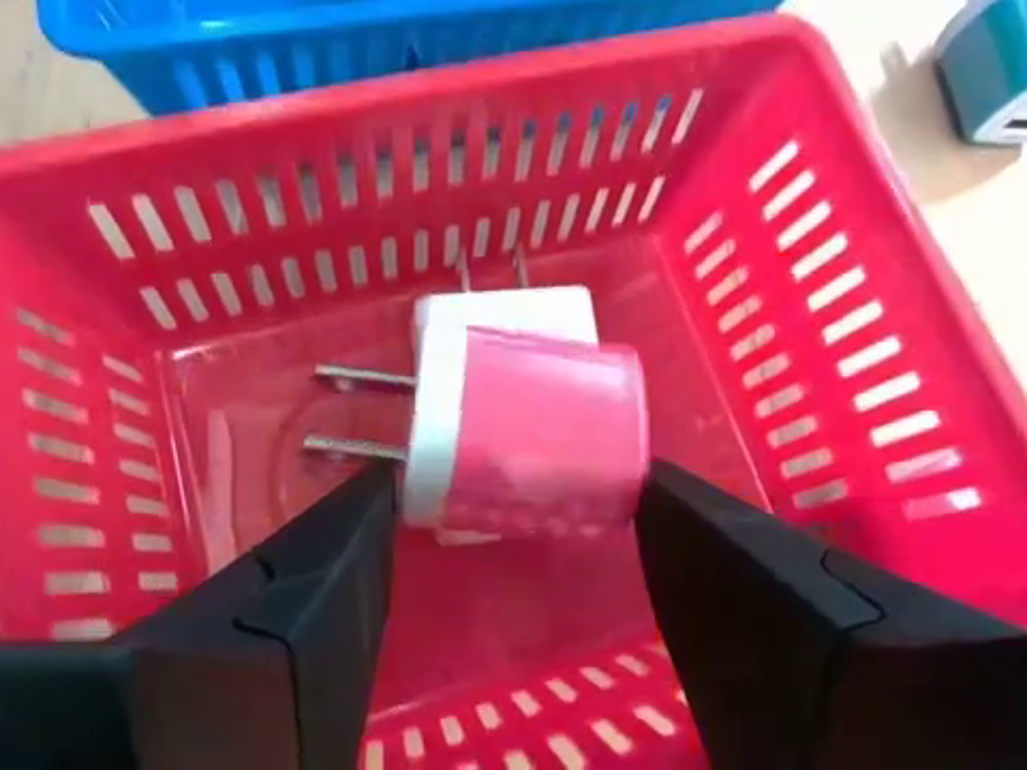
In camera coordinates, the pink plug block @ (x=535, y=437) has a depth of 10.5 cm.
The physical width of the pink plug block @ (x=535, y=437) comes out to 3.6 cm.
The red tray @ (x=63, y=236) sits 11.7 cm from the camera.
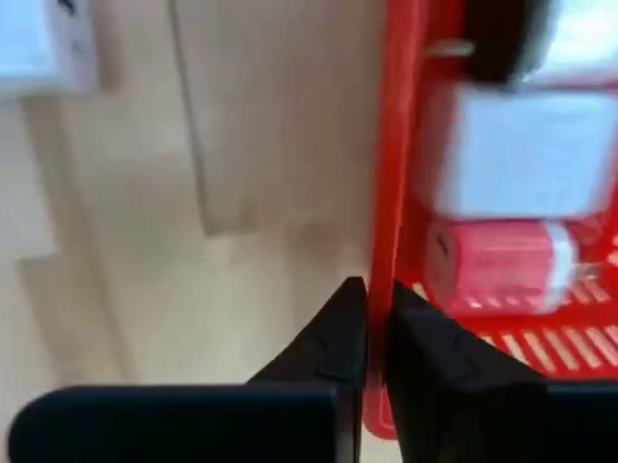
In camera coordinates, the white block @ (x=520, y=152) has a depth of 11.4 cm.
The physical width of the pink block @ (x=504, y=261) comes out to 2.9 cm.
The pink block @ (x=504, y=261) sits 12.1 cm from the camera.
